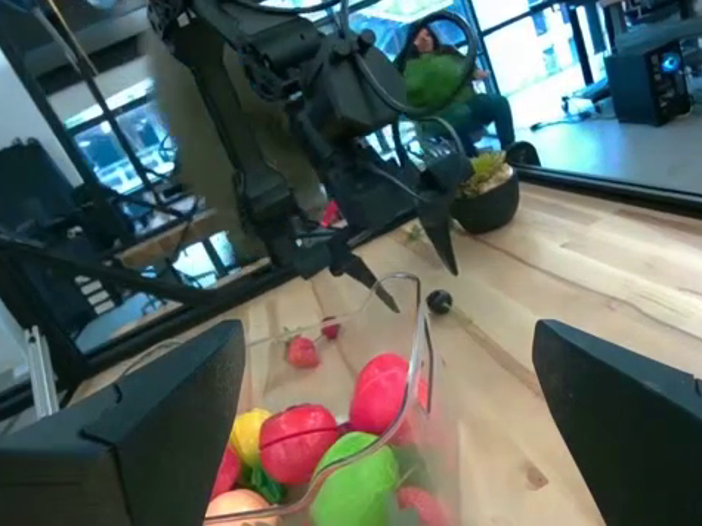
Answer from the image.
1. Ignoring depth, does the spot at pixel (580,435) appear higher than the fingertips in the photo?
No
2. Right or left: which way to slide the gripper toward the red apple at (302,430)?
Left
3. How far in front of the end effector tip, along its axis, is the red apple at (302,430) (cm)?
Approximately 15.7 cm
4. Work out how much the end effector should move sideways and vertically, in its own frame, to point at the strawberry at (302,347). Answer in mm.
Left: 68 mm / down: 209 mm
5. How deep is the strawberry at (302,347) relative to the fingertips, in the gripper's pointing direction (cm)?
Approximately 34.6 cm
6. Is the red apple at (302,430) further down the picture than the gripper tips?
Yes
